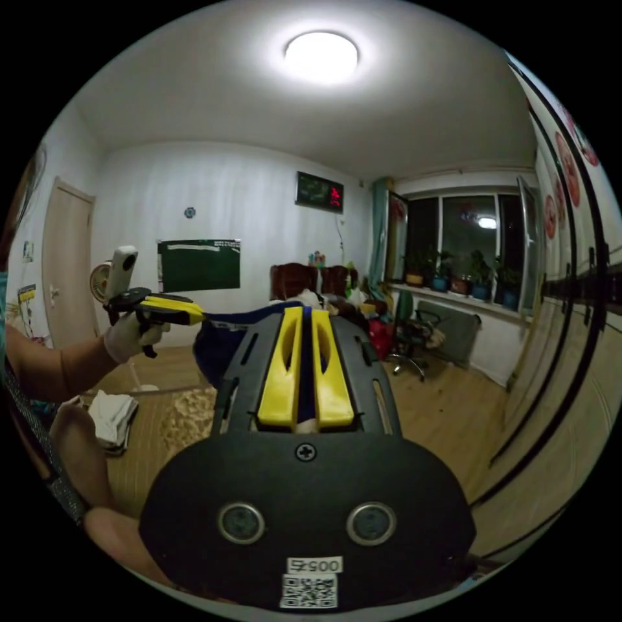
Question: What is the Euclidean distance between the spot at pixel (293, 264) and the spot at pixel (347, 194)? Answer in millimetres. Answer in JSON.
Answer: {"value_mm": 1783}

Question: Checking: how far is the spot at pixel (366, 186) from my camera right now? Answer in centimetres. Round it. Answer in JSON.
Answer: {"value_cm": 315}

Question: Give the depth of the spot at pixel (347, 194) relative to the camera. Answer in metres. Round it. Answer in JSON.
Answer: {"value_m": 3.03}

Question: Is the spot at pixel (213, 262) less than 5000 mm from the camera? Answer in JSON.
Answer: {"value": true}

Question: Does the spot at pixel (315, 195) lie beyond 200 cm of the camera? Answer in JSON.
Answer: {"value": true}

